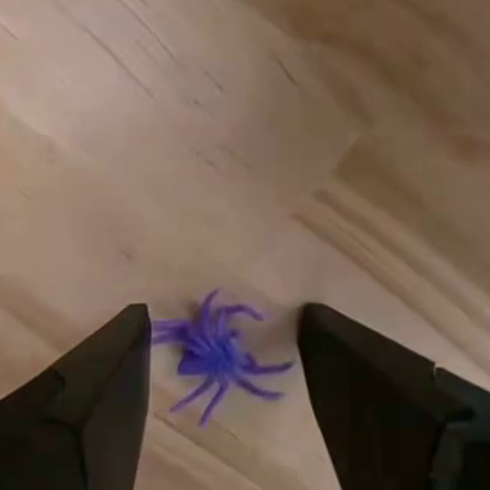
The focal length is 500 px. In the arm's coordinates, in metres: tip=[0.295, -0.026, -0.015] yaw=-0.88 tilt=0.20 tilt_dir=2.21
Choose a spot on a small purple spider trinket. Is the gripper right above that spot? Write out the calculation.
Small purple spider trinket: at (218, 352)
Going straight down, the gripper lands at: (234, 322)
Gap right in the image ≈ -0.002 m
Gap up in the image ≈ -0.004 m
Image right, in the arm's axes = (cos(yaw), sin(yaw)) = (cos(-0.88), sin(-0.88)) = (0.637, -0.771)
Image up, in the arm's axes = (-sin(yaw), cos(yaw)) = (0.771, 0.637)
Move = gap right · image right + gap up · image up = -0.002 · (0.637, -0.771) + (-0.004) · (0.771, 0.637) = (-0.004, -0.001) m
Goal = tip + move = (0.295, -0.026) + (-0.004, -0.001) = (0.291, -0.027) m
Distance to move = √((-0.004)² + (-0.001)²) = 0.004 m
Lined up (within 0.02 m)? 0.004 < 0.02, so yes
